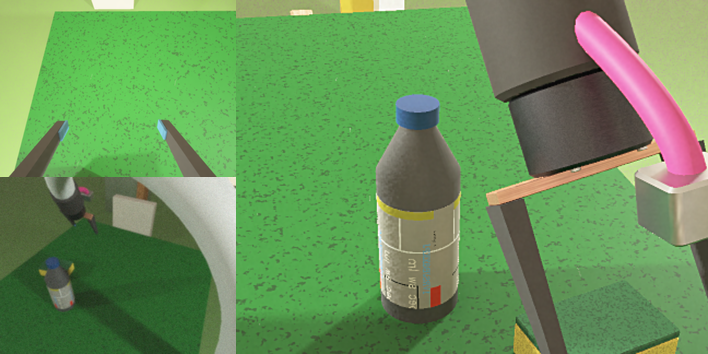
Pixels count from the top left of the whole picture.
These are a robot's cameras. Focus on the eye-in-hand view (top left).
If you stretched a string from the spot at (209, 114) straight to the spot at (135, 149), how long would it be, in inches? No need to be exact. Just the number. 5
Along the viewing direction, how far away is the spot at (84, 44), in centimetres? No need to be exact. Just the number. 26
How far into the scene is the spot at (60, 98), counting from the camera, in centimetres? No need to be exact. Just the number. 24
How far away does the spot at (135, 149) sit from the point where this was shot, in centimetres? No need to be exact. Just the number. 20
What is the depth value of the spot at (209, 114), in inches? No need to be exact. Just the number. 8
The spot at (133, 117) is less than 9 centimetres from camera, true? No.
